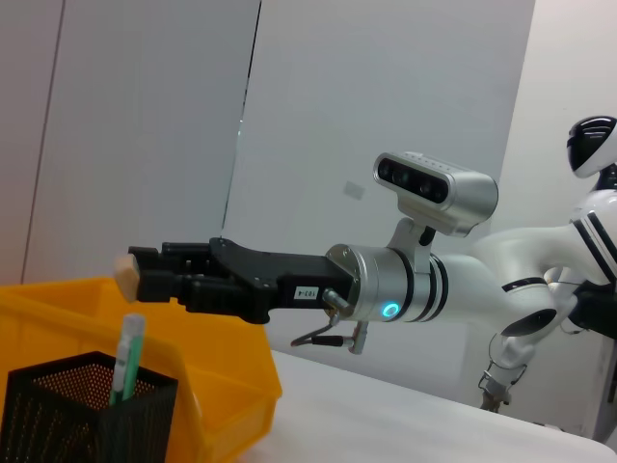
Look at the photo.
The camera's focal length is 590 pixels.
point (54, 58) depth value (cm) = 55
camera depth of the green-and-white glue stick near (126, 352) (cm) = 39
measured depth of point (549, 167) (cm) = 255
